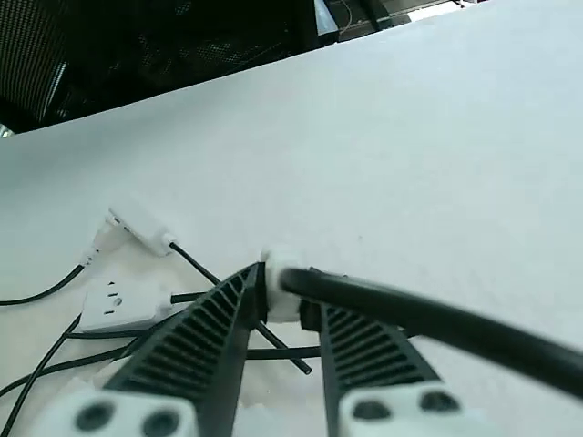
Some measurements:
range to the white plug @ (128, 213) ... 28.7 cm
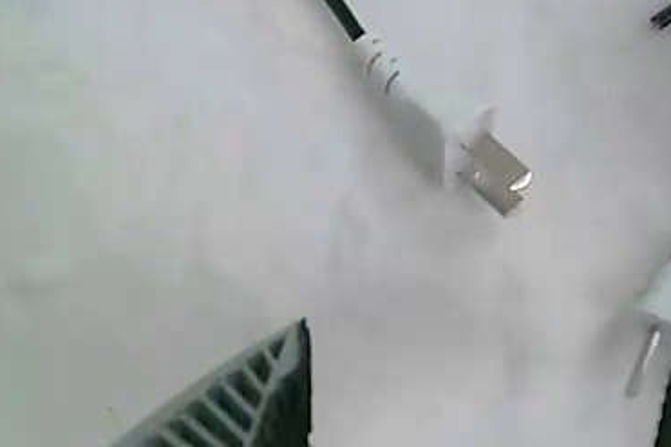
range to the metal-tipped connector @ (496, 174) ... 16.7 cm
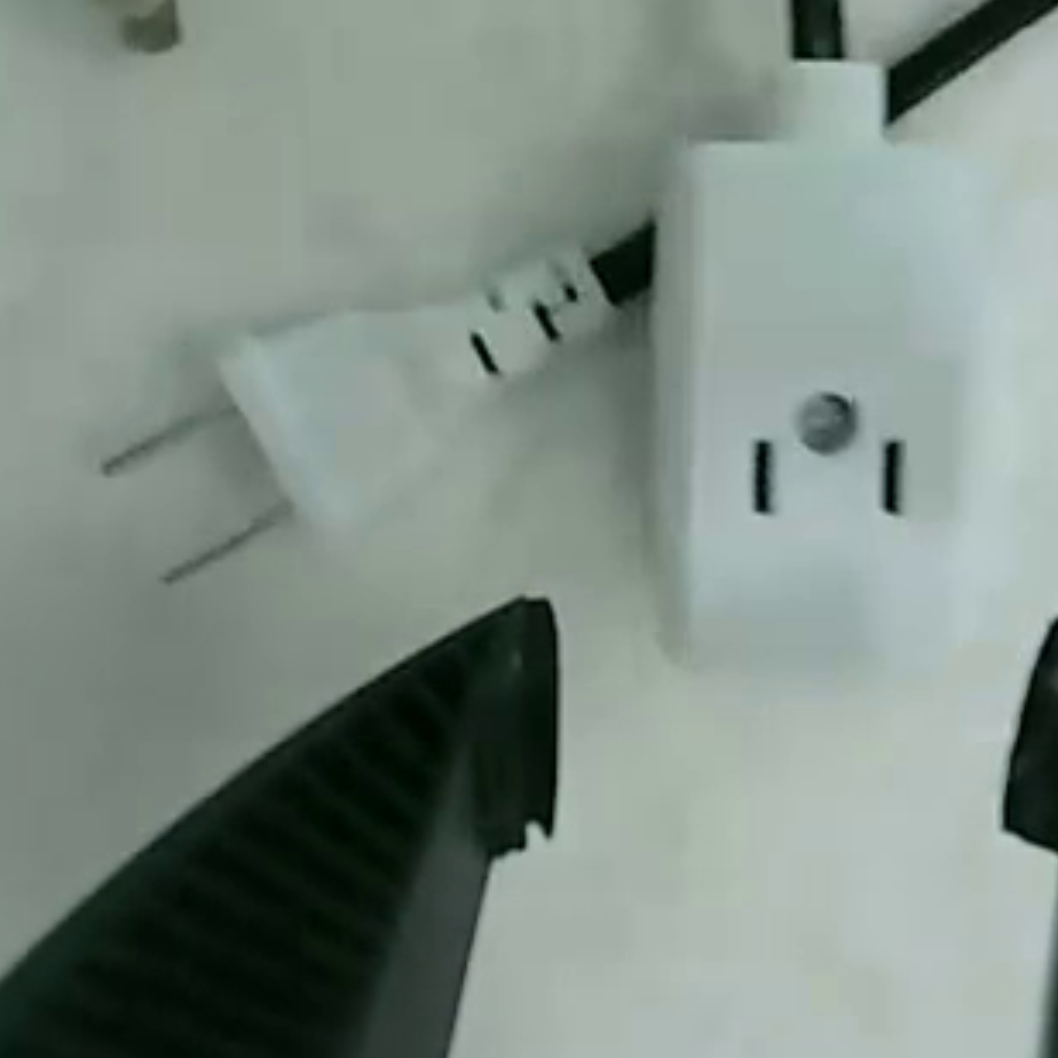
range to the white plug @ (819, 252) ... 14.1 cm
